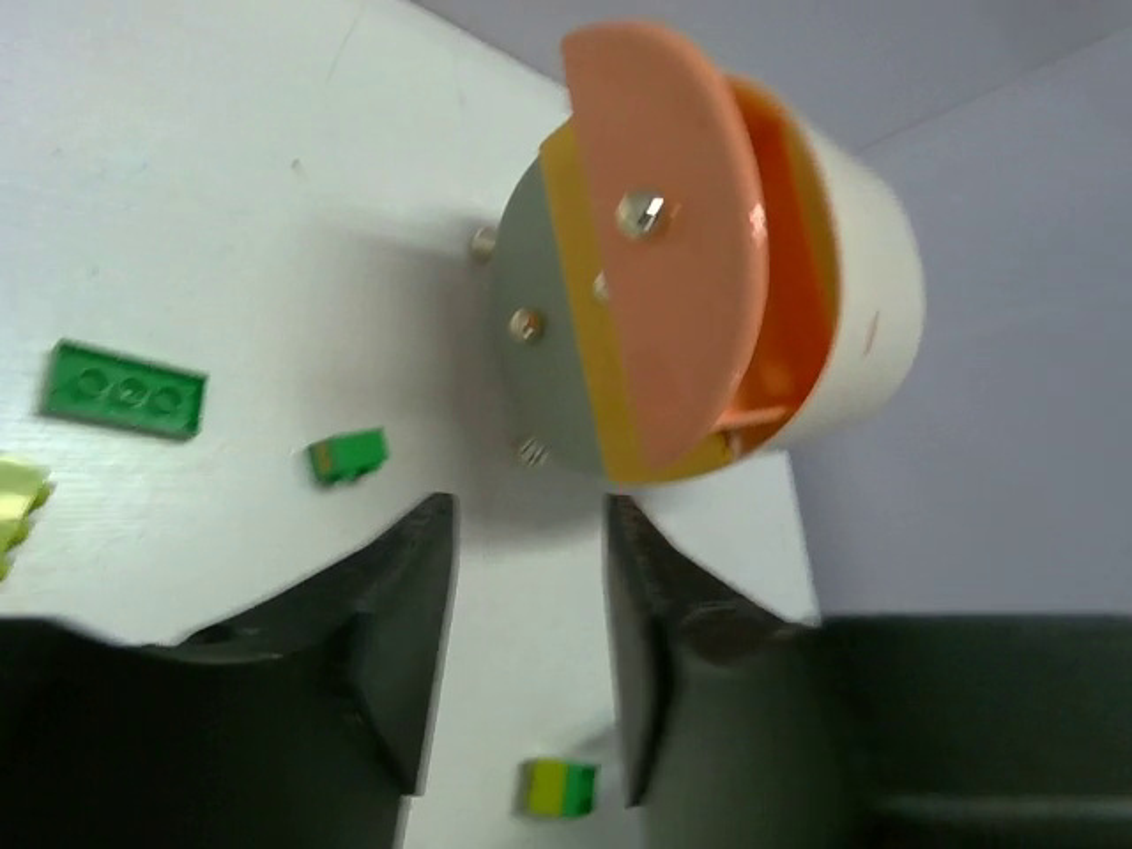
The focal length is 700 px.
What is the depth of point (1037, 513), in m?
0.70
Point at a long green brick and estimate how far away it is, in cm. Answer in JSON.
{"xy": [99, 388], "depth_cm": 31.5}
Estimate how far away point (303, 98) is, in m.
0.43
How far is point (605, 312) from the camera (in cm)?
41.3
